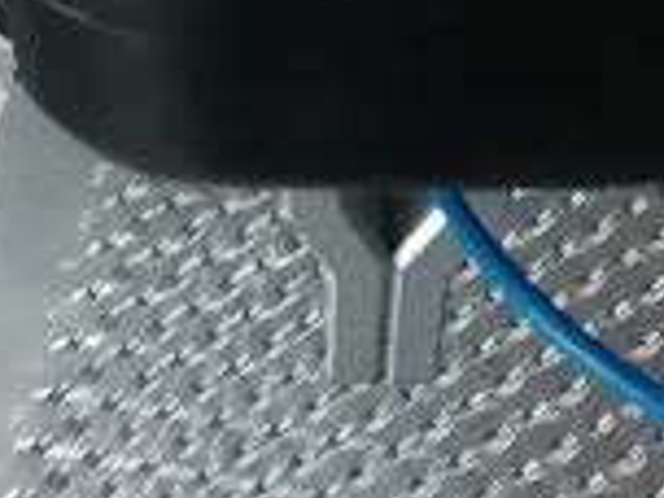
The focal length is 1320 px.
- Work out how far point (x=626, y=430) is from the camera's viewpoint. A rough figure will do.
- 41 cm.
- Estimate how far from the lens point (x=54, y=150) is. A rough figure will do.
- 50 cm.
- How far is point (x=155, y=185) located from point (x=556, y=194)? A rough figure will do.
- That's roughly 15 cm.
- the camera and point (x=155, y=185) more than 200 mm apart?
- yep
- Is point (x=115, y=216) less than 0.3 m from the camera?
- nope
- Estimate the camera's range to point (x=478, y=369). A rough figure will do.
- I'd estimate 43 cm.
